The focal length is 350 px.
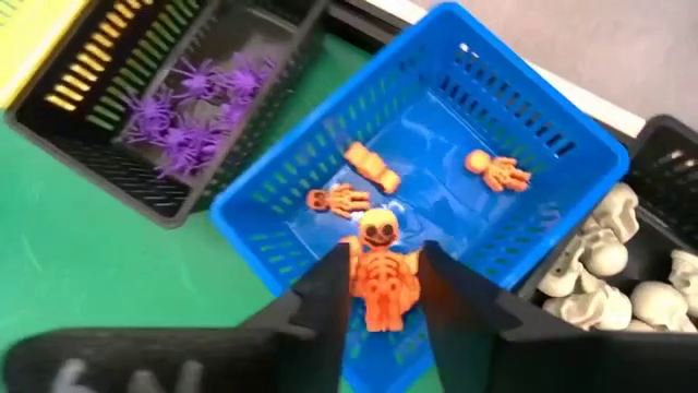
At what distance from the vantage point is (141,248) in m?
0.22

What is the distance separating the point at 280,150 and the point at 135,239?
0.414ft

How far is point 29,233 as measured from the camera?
0.23 m

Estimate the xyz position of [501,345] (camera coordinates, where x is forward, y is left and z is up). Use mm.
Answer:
(63, -27, -26)

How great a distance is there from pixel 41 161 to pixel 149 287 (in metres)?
0.12

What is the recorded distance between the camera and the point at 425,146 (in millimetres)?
213

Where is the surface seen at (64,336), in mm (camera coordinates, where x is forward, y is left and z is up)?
(35, 29, -14)

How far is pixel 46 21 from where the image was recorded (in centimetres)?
18.0

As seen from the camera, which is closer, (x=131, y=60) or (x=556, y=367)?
(x=556, y=367)

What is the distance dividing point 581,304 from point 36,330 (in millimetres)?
311

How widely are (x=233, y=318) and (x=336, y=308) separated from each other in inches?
5.40

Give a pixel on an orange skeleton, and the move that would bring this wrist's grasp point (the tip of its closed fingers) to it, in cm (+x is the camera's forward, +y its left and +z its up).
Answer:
[380,272], offset (5.5, -0.3, -1.6)

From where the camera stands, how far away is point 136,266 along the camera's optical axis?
21.5cm

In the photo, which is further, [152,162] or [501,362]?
[152,162]

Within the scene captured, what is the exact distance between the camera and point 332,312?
79mm

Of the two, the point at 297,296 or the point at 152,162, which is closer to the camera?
the point at 297,296

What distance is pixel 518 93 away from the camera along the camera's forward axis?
17.2cm

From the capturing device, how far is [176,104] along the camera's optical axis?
0.746 feet

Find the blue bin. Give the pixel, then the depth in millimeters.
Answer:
(492, 142), 208 millimeters
